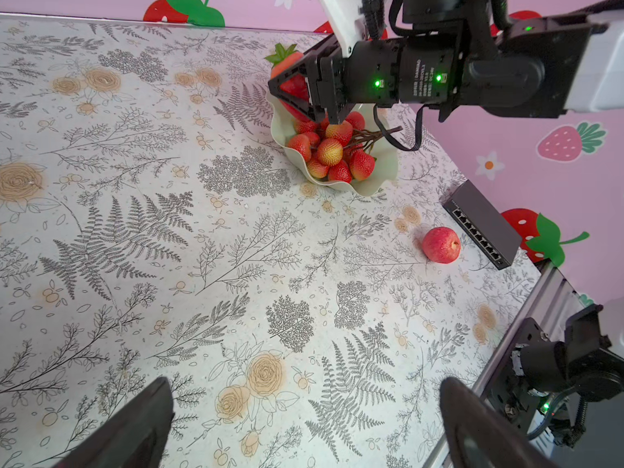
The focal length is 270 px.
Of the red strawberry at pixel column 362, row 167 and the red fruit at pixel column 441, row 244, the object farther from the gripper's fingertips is the red fruit.
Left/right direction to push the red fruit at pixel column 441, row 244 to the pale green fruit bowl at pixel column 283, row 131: left.
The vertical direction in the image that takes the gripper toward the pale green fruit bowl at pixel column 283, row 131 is up.
